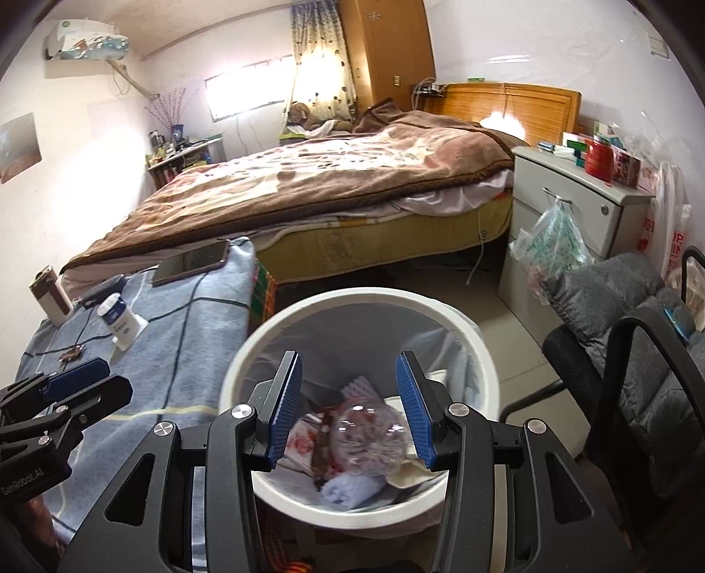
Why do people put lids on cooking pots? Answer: Lids keep in heat and steam so food cooks faster.
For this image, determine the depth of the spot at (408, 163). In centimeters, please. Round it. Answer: The spot at (408, 163) is at a depth of 99cm.
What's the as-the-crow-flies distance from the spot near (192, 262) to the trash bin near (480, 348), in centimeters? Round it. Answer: From the spot near (192, 262) to the trash bin near (480, 348) it is 45cm.
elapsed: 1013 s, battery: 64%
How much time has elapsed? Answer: 1013 seconds have elapsed.
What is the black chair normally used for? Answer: Sitting on
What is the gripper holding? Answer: Nothing visible
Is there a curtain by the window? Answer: Yes, a patterned curtain hangs beside the window.
